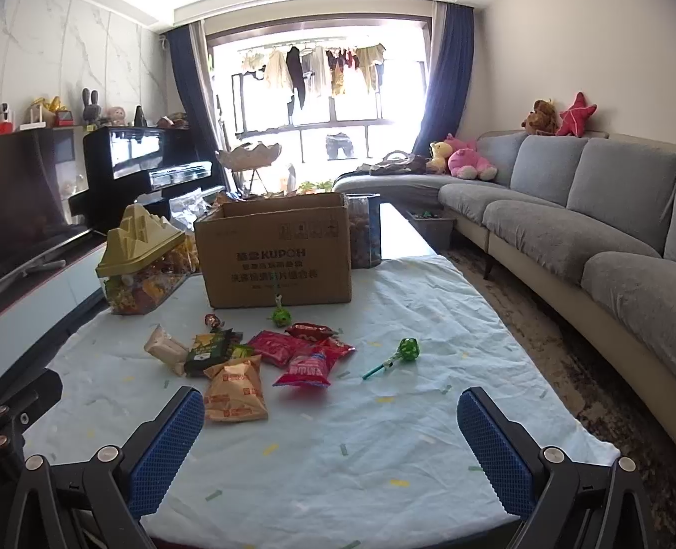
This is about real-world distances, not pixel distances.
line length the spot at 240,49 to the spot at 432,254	364.1 centimeters
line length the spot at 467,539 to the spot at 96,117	249.2 centimeters
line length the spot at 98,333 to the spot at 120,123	217.0 centimeters
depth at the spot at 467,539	13.7 centimeters
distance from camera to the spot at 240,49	279.0 centimeters
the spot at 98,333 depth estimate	41.6 centimeters
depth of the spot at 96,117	140.6 centimeters
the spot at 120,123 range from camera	169.5 centimeters
